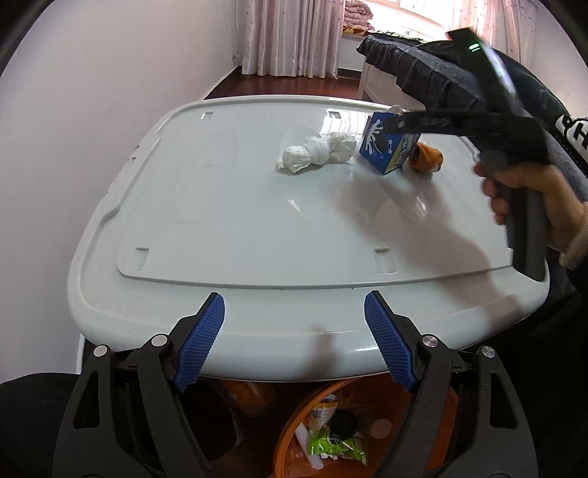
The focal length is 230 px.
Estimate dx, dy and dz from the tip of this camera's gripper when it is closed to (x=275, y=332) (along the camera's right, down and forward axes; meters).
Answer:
(-0.014, 0.031, 0.020)

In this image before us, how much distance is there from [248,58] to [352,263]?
197.5 centimetres

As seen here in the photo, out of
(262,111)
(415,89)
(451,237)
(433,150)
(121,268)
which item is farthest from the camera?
(415,89)

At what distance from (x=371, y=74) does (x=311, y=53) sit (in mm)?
721

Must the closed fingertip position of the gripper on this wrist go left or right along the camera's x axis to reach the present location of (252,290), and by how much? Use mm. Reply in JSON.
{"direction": "left", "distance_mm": 33}

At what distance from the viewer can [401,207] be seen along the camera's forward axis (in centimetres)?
23.1

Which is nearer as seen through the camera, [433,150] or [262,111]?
[433,150]

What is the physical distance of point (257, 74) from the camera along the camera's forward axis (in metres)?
1.548

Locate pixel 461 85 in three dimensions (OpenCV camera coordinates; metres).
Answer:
(0.420, -0.389, 0.353)

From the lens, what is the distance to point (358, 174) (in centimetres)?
25.8

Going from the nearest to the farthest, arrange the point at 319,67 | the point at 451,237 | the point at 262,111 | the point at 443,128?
the point at 443,128, the point at 451,237, the point at 262,111, the point at 319,67

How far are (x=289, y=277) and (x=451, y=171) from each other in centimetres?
31.0

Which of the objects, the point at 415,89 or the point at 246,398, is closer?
the point at 246,398

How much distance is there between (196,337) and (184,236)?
0.137 m

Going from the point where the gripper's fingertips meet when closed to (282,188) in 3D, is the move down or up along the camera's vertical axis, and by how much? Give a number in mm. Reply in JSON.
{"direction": "up", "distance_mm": 89}

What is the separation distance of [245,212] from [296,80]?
184.5 cm

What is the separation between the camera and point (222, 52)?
1116 millimetres

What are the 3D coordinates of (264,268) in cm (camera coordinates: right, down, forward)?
(-2.5, 2.3, 17.9)

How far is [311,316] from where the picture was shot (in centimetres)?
15.9

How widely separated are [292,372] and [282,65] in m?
2.021

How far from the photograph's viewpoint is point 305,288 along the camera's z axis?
6.78 inches

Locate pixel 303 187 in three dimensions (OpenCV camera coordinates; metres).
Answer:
(0.008, -0.056, 0.238)

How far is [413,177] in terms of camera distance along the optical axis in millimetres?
265

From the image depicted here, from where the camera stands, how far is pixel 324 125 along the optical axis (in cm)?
32.6

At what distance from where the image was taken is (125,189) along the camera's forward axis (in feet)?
0.725

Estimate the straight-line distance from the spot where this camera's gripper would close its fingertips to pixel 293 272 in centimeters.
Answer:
4.9

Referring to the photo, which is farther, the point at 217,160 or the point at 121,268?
the point at 217,160
